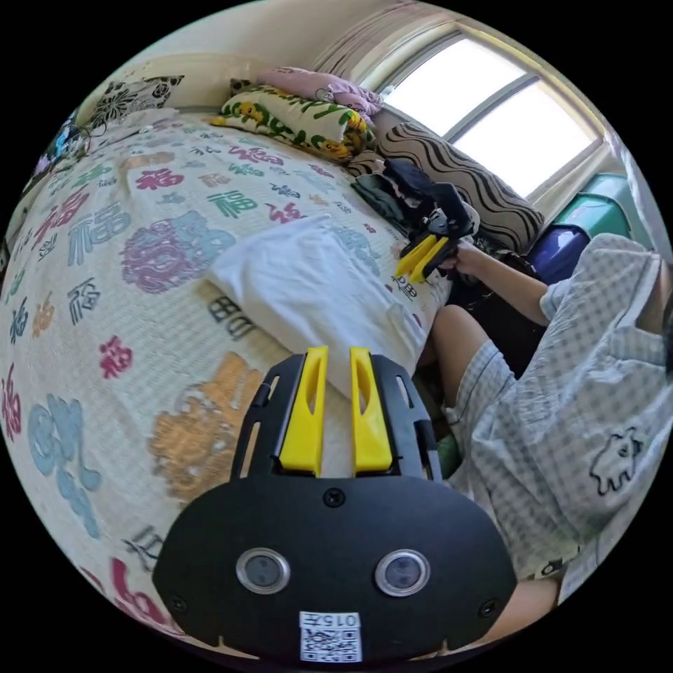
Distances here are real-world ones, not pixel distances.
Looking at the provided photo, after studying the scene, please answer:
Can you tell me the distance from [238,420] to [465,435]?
50.6cm

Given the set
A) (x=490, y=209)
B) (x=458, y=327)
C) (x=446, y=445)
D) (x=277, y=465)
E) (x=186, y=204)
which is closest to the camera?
(x=277, y=465)

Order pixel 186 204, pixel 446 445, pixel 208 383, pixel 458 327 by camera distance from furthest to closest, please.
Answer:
pixel 458 327 > pixel 446 445 > pixel 186 204 > pixel 208 383

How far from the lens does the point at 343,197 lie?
68.6 centimetres

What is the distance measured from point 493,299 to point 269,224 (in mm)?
959

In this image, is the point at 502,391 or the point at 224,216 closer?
the point at 224,216

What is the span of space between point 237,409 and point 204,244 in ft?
0.959

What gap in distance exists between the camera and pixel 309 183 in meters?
0.597

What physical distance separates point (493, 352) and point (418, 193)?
2.494 ft

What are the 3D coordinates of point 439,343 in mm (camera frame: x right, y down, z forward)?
(342, -1, 621)

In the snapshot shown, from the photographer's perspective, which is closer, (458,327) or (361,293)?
(361,293)

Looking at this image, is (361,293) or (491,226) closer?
(361,293)

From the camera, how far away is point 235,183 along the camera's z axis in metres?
0.388

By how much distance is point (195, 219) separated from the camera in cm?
28.7

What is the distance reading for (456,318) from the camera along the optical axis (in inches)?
23.75

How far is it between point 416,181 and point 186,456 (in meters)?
1.195

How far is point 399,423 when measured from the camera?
0.241ft

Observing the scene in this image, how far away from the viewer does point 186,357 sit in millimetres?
211

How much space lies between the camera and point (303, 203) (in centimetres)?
49.5

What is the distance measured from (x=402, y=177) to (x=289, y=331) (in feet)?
2.983

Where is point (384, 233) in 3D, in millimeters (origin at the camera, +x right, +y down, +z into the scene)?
(183, -441, 706)

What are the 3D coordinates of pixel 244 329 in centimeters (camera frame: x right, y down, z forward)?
(-13.8, -2.0, 26.9)

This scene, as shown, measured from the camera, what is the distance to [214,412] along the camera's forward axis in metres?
0.205
